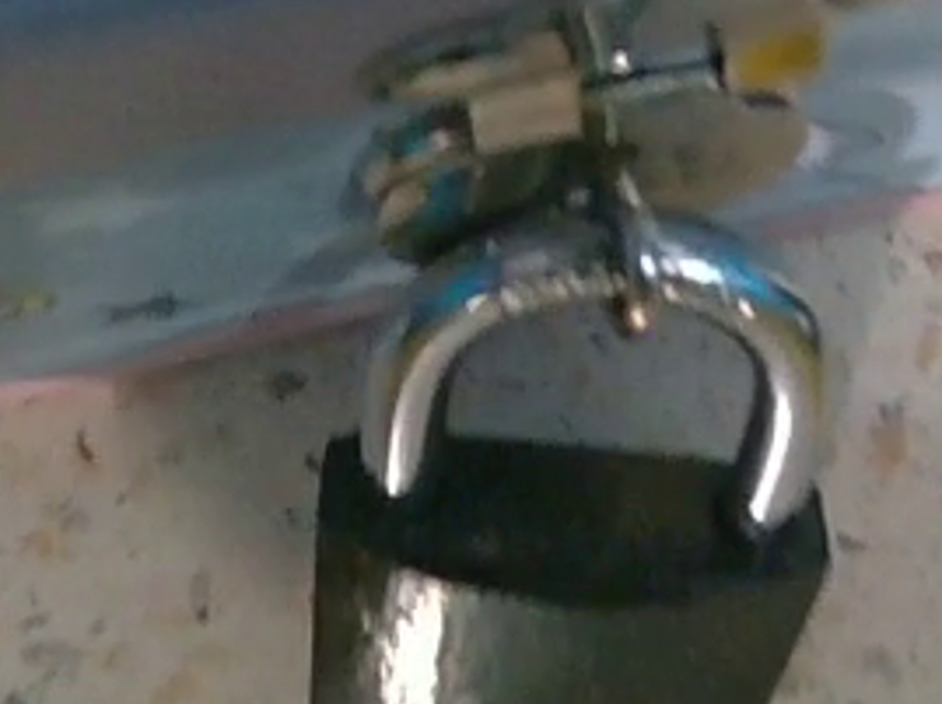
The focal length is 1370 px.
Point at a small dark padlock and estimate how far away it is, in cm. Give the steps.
Pixel: (562, 628)
Edge pixels: (321, 505), (825, 524)
Span in the image = √((825 − 321)² + (524 − 505)²) = 504 px
True span ≈ 3.1 cm
Distance = focal length × true span ÷ span in the image = 1370 × 3.1 ÷ 504 = 8.4 cm
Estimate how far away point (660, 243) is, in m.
0.068
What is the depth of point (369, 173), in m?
0.062
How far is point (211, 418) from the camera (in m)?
0.107
